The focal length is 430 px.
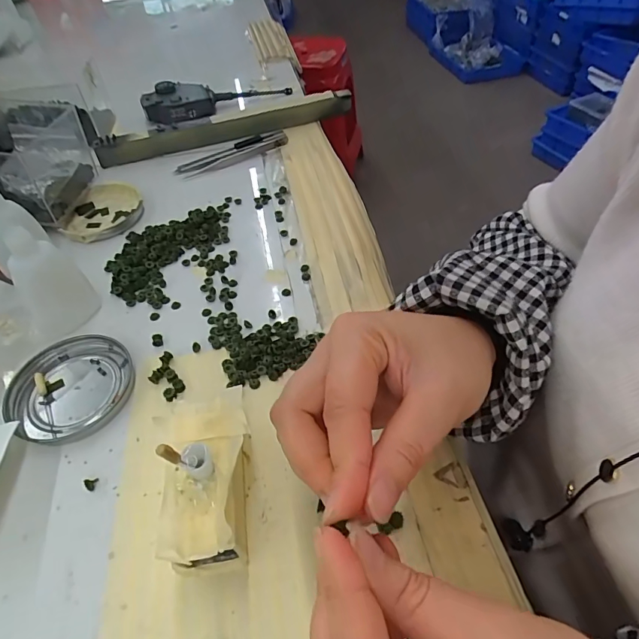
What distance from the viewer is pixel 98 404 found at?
281 mm

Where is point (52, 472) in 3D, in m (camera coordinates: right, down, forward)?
(-0.158, 0.090, 0.254)

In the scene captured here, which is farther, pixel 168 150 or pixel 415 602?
pixel 168 150

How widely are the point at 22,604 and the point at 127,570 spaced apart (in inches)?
2.00

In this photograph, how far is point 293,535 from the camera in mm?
228

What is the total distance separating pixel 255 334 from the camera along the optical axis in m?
0.312

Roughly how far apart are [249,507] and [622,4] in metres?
2.593

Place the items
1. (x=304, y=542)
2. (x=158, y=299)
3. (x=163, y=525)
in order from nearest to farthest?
(x=163, y=525), (x=304, y=542), (x=158, y=299)

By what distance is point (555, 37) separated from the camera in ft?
6.772

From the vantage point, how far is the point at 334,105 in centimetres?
51.3

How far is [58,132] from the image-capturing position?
0.403m

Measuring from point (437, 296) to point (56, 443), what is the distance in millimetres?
243

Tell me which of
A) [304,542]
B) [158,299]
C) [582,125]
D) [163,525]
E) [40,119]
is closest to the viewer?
[163,525]

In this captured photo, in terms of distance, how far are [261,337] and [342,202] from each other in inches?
6.94

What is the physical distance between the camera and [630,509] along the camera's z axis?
0.620ft

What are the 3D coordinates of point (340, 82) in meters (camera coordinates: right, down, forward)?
(0.075, -0.863, 1.567)

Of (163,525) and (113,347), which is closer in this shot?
(163,525)

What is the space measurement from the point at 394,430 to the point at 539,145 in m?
1.968

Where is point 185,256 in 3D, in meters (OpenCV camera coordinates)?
(-0.116, -0.054, 0.374)

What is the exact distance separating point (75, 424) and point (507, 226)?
34.4 cm

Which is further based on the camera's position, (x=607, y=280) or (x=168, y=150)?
(x=168, y=150)

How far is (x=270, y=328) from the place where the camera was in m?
0.316

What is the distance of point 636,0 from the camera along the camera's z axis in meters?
1.839
